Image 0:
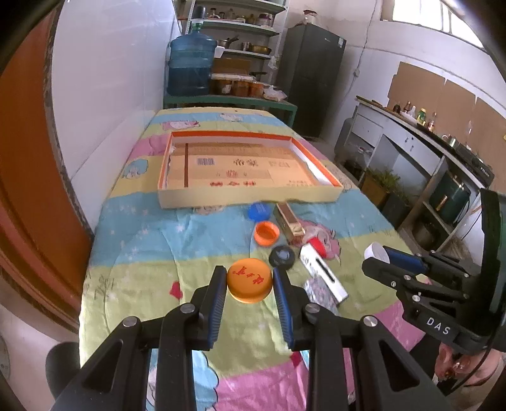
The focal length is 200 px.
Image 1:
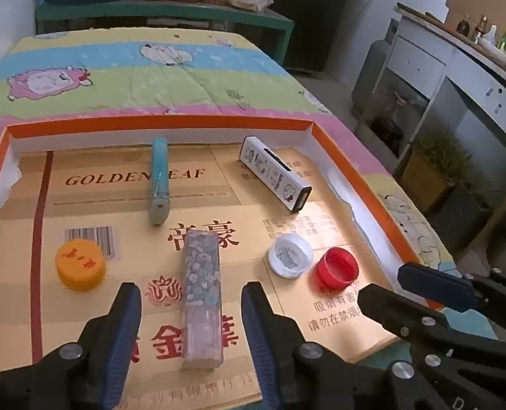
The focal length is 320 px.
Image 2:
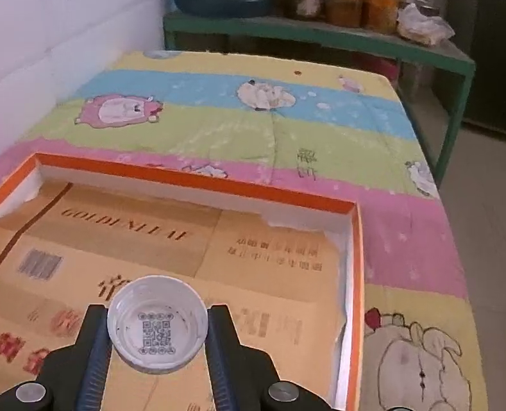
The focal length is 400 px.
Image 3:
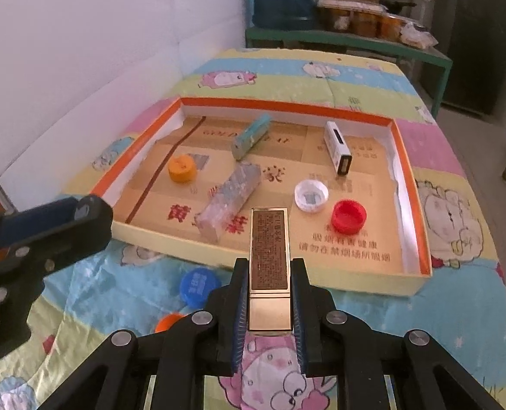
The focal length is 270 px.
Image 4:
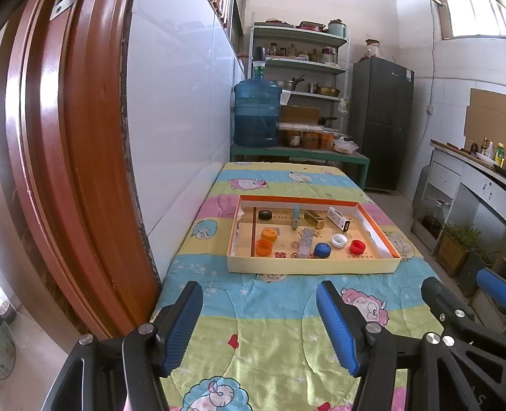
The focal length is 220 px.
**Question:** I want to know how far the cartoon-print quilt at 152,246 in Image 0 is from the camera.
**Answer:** 7.9 inches

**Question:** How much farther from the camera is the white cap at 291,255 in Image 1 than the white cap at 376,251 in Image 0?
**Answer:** 2.2 inches

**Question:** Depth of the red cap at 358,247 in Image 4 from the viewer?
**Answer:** 15.1 inches

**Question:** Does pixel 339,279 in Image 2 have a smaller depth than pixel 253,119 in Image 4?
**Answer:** yes

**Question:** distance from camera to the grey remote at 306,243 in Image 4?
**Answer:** 14.3 inches

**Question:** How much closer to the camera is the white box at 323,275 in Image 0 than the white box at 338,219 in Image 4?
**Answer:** 10.2 inches

